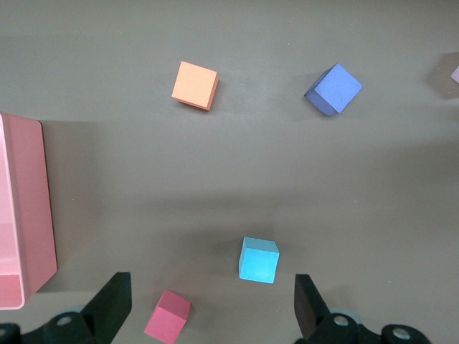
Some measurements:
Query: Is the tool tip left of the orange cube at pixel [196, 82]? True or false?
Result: False.
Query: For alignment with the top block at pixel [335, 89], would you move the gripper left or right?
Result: Right.
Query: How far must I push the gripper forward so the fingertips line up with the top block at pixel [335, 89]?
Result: Around 30.3 cm.
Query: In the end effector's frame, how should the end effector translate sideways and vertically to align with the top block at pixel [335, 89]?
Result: Right 17.8 cm; up 17.6 cm.
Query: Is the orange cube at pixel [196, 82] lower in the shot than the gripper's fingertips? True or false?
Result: False.
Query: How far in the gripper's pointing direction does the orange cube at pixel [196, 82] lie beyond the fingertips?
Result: Around 29.5 cm.
